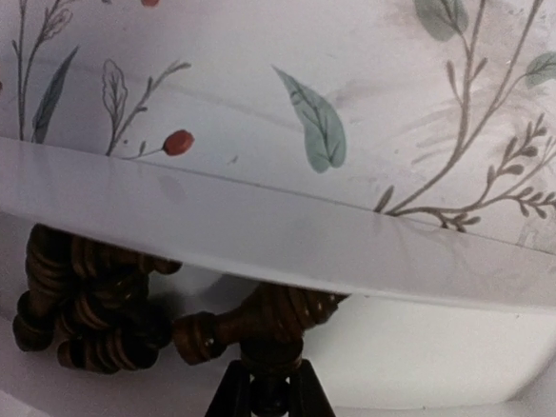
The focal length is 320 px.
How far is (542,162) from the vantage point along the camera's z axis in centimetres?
7.4

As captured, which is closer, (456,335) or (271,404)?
(271,404)

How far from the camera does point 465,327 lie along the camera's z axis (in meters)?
0.093

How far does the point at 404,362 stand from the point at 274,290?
60mm

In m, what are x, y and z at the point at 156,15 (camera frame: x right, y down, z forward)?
(-0.028, -0.045, 0.063)

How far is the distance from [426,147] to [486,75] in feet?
0.084

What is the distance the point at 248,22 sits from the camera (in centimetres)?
6.5

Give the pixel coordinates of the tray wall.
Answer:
(252, 232)

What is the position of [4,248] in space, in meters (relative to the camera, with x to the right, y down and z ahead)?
(-0.096, 0.014, 0.085)

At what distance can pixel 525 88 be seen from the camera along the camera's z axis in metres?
0.067

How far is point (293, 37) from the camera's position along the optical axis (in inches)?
2.59

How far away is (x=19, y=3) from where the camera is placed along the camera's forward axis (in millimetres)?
59

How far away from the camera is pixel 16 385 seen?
0.242 ft

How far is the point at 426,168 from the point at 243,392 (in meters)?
0.072

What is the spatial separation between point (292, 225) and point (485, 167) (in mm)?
57

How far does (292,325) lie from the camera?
0.248 ft

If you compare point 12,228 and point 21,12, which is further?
point 12,228

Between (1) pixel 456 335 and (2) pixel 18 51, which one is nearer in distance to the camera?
(2) pixel 18 51
